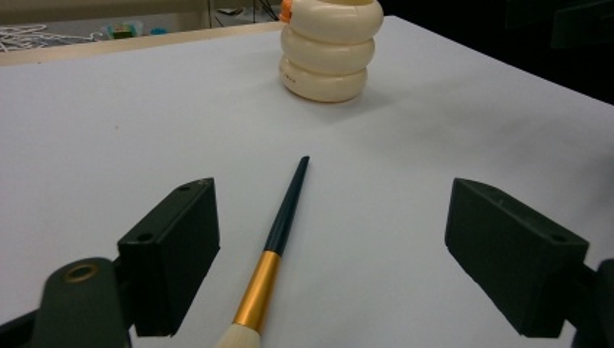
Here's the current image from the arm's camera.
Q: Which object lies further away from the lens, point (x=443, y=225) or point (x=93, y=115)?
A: Point (x=93, y=115).
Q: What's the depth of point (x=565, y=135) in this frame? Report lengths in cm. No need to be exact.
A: 37 centimeters.
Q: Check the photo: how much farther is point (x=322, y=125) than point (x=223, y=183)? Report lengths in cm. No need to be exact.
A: 8 centimeters.
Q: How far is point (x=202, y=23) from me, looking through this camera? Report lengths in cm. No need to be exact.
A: 162 centimeters.
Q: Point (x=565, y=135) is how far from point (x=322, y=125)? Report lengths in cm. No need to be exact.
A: 30 centimeters.
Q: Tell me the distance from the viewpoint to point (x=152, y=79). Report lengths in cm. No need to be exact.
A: 34 centimeters.
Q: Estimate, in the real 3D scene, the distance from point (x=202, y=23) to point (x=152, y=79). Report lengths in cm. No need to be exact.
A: 149 centimeters.
